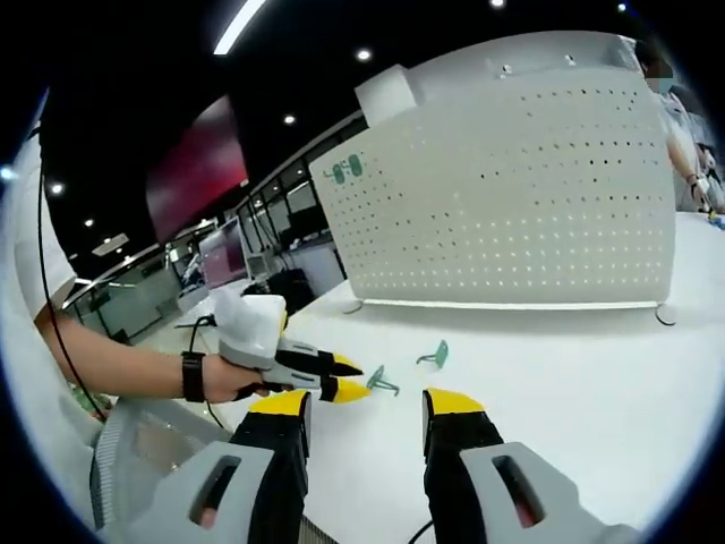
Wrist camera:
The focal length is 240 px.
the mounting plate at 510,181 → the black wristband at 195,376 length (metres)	0.472
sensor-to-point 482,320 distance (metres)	0.370
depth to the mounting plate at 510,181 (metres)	0.281
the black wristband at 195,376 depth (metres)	0.194
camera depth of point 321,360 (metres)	0.293
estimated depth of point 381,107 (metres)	2.305
